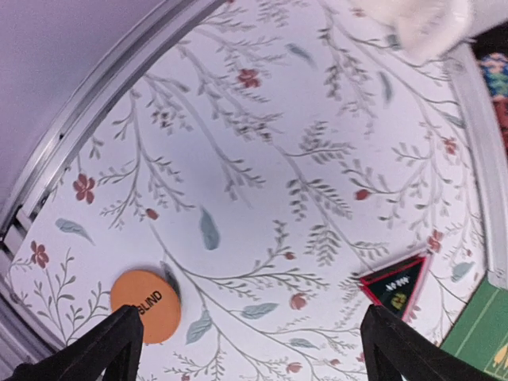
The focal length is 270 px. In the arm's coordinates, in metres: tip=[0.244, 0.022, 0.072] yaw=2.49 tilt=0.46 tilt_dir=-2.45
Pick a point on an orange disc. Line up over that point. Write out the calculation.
Orange disc: pixel (141, 289)
Going straight down, the gripper lands at: (241, 272)
Offset right in the picture ≈ -0.061 m
Offset up in the picture ≈ -0.010 m
Picture right, in the arm's axes = (cos(yaw), sin(yaw)) = (cos(2.49), sin(2.49)) = (-0.795, 0.606)
Picture up, in the arm's axes = (-sin(yaw), cos(yaw)) = (-0.606, -0.795)
Move = offset right × picture right + offset up × picture up = -0.061 × (-0.795, 0.606) + (-0.010) × (-0.606, -0.795) = (0.055, -0.029) m
Goal = tip + move = (0.244, 0.022) + (0.055, -0.029) = (0.299, -0.007) m
Distance to move = √(0.055² + (-0.029)²) = 0.062 m
Lined up already (within 0.02 m)? 0.062 ≥ 0.02, so no
